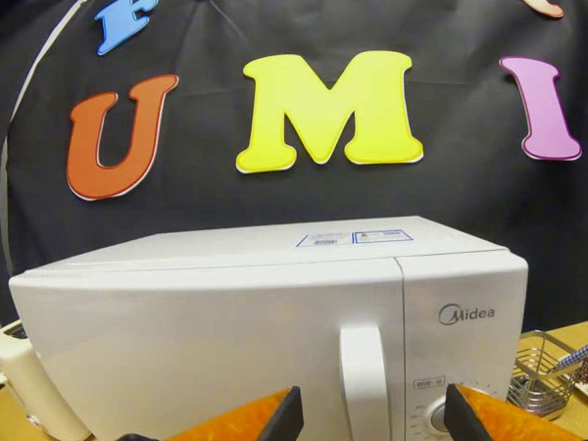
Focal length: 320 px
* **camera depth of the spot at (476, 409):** 8.8cm
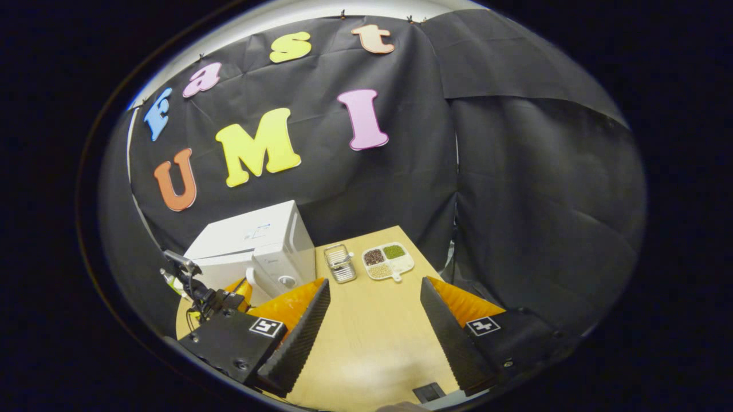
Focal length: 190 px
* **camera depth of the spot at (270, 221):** 48.9cm
